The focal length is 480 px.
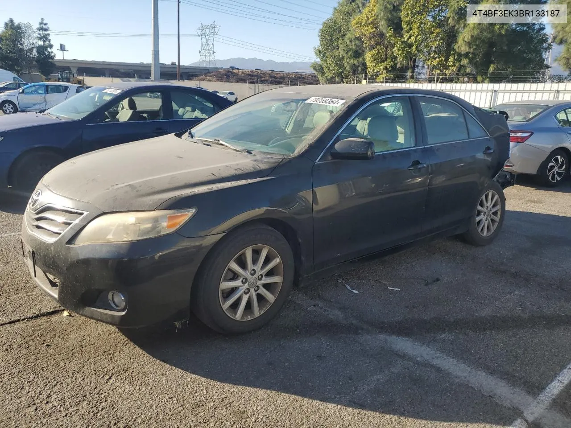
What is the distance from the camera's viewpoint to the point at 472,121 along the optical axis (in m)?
4.95

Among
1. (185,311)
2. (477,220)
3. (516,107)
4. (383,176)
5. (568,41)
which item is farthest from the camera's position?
(568,41)

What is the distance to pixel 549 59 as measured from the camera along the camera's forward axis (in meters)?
34.7

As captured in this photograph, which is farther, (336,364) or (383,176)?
(383,176)

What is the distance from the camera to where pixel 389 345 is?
318cm

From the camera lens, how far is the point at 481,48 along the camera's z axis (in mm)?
28719

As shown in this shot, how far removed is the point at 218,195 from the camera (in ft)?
9.73

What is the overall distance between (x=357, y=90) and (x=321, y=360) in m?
2.33

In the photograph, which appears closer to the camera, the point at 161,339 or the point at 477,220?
the point at 161,339

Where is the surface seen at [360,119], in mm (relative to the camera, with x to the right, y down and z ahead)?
(604, -763, 3879)

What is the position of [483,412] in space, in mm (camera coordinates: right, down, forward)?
(1059, 1064, 2568)

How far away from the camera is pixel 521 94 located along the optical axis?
1806 cm

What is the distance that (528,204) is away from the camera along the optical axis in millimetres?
7379

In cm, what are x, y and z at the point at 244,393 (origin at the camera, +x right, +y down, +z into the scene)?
(-23, 99, 266)

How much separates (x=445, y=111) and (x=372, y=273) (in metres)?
1.75

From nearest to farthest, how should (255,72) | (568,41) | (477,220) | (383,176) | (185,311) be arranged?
(185,311) < (383,176) < (477,220) < (568,41) < (255,72)

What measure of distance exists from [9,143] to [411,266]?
511 cm

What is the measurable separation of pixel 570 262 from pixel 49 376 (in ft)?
15.7

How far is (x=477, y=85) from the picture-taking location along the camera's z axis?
871 inches

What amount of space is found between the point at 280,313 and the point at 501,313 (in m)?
1.72

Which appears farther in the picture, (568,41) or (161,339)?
(568,41)

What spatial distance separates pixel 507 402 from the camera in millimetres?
2652

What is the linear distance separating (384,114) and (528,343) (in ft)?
6.87
